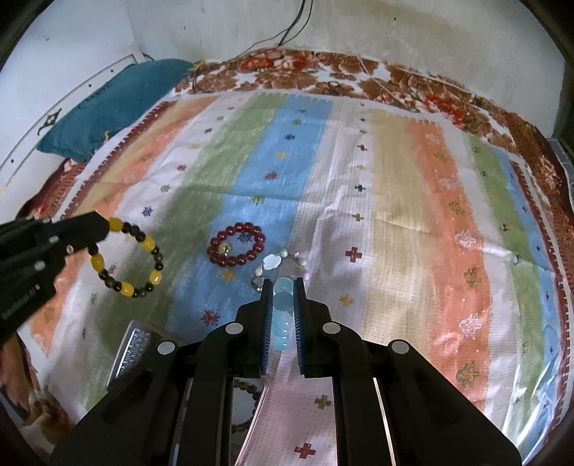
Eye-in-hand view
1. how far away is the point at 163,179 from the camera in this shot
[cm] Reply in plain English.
In camera coordinates, the point at 163,179 has a depth of 36.3 cm.
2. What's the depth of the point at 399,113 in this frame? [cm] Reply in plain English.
The point at 399,113 lies at roughly 46.8 cm from the camera.
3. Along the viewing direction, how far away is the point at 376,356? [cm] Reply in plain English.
Along the camera's viewing axis, the point at 376,356 is 6.6 cm out.
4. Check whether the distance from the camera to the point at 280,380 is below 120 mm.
no
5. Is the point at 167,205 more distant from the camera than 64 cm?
no
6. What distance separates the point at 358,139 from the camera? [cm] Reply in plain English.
From the lens, the point at 358,139 is about 39.1 cm away.
